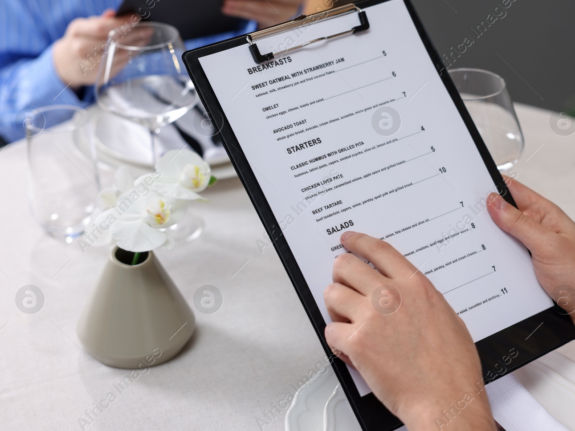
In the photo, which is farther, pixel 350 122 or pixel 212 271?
pixel 212 271

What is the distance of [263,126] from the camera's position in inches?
21.5

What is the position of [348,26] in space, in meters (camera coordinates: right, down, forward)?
(0.07, -0.20, 0.60)

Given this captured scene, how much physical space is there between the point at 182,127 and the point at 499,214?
613 millimetres

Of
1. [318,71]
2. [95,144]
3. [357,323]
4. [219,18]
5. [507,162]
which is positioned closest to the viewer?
[357,323]

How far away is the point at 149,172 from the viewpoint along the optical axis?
3.01 ft

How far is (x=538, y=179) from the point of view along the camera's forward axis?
0.91m

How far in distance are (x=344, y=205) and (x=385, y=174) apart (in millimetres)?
58

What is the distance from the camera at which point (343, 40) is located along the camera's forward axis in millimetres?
596

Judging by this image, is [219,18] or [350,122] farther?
[219,18]

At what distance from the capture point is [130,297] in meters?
0.60

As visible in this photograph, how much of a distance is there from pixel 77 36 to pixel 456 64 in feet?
5.24

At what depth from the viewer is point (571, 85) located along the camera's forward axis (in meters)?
2.04

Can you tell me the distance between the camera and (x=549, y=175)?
926 mm

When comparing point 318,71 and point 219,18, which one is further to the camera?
point 219,18

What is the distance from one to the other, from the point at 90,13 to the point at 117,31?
0.70m

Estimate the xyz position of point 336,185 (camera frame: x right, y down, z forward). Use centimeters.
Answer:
(5, -3, 55)

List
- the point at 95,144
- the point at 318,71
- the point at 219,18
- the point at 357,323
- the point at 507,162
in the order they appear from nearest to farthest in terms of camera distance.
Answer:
1. the point at 357,323
2. the point at 318,71
3. the point at 507,162
4. the point at 95,144
5. the point at 219,18

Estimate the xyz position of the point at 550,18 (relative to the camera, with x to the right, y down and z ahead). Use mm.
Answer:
(928, -694, 1946)

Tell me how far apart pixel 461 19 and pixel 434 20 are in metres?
0.10

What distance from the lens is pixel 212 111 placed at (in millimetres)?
536

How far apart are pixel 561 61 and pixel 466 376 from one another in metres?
1.87

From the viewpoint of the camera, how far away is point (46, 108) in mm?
807
